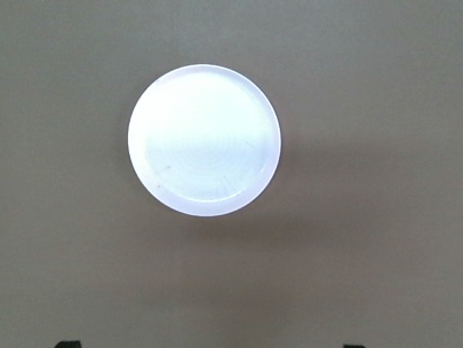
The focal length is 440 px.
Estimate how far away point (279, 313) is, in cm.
61.9
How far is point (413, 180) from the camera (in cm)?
56.5
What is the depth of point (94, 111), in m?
0.55
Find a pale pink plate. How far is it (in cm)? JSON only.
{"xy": [204, 141], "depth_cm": 55.2}
